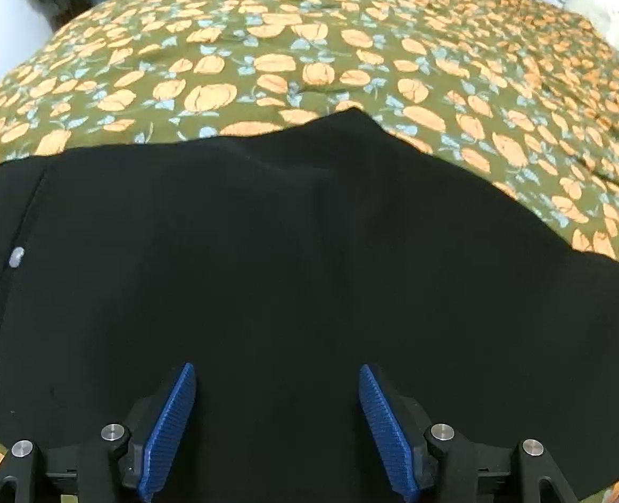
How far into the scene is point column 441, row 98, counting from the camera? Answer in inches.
12.4 inches or so.
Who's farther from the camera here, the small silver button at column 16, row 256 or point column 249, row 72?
Point column 249, row 72 is deeper.
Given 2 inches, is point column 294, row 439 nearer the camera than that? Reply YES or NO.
NO
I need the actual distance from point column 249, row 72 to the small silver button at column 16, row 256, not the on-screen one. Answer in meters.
roughly 0.268 meters
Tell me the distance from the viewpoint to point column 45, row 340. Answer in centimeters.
Estimated at 10.6 centimeters.
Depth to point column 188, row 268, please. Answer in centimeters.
Estimated at 13.7 centimeters.
